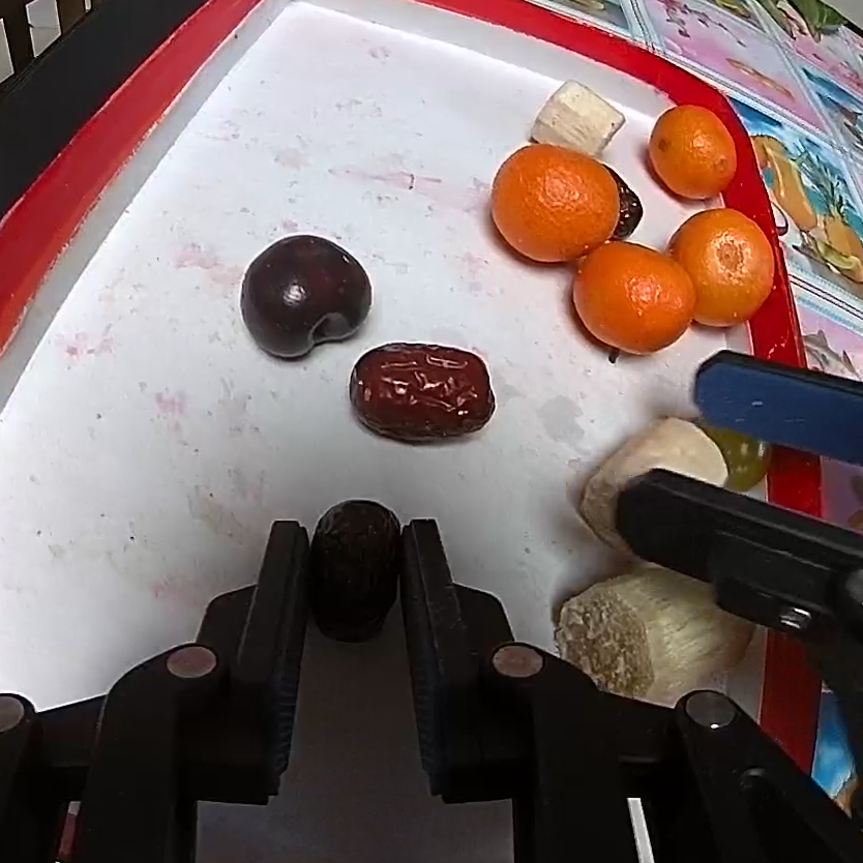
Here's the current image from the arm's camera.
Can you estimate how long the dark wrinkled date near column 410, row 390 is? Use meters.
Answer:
0.031
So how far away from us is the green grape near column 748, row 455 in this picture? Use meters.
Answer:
0.140
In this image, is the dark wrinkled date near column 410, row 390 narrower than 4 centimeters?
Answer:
yes
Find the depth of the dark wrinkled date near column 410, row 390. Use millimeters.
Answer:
134
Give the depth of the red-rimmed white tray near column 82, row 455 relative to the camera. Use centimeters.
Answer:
13.3
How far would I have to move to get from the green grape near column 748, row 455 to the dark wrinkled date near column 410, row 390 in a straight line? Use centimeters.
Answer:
9.1
